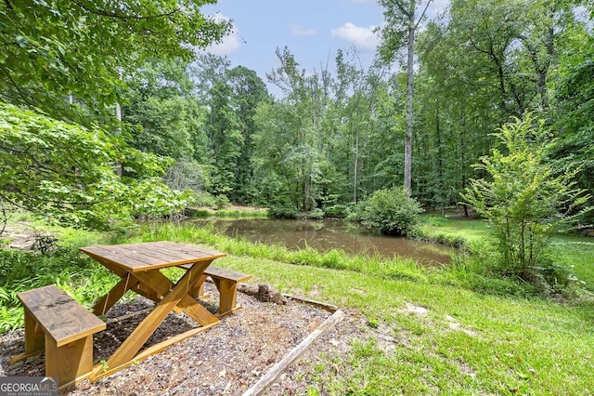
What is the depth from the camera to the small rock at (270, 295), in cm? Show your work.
Opposite edges: (254, 296), (286, 300)
Actual size parallel to the image plane ≈ 34.6 cm
Size in the image = √((286 - 254)² + (300 - 296)²) = 32 px
Focal length ≈ 240 px
Depth = focal length · actual size / size in the image = 240 · 34.6 / 32 = 259.5 cm
